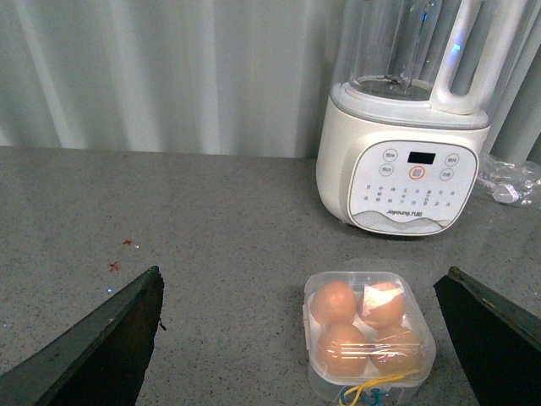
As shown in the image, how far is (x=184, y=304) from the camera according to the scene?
1.208ft

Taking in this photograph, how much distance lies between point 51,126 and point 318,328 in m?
0.679

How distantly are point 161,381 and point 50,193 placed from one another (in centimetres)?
40.2

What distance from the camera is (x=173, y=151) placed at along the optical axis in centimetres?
70.7

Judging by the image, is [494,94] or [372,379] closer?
[372,379]

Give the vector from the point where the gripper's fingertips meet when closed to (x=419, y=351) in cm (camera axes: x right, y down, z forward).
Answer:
(11.6, 9.7, 17.7)

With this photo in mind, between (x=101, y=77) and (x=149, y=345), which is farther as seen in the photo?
(x=101, y=77)

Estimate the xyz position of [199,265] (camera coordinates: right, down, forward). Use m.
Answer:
(-0.088, 0.071, 0.422)

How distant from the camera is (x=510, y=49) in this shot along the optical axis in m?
0.375

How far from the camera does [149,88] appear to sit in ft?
2.076

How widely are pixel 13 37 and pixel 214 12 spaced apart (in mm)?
360

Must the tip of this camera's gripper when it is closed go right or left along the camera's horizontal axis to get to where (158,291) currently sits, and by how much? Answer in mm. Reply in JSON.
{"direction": "left", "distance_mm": 41}

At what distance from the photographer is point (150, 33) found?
0.581m

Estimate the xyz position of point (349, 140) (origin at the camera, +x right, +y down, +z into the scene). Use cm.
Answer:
(10.0, -8.5, 42.5)

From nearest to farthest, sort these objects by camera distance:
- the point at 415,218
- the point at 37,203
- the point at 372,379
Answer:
the point at 372,379, the point at 415,218, the point at 37,203

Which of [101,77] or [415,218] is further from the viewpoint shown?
[101,77]

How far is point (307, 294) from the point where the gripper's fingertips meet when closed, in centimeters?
24.2

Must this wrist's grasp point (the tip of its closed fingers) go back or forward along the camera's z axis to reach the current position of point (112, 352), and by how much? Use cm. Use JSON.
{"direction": "back", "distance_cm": 2.9}

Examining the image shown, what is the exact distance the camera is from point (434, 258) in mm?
460

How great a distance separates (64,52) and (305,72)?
434mm

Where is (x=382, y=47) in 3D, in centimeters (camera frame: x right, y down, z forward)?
(16.4, -23.4, 48.8)

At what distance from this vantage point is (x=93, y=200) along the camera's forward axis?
0.532 metres

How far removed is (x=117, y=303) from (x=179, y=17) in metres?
0.610

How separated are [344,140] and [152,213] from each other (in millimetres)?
299

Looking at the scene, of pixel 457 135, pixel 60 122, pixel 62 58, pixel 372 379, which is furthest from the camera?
pixel 60 122

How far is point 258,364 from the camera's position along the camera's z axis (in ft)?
1.029

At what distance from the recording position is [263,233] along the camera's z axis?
48.3 cm
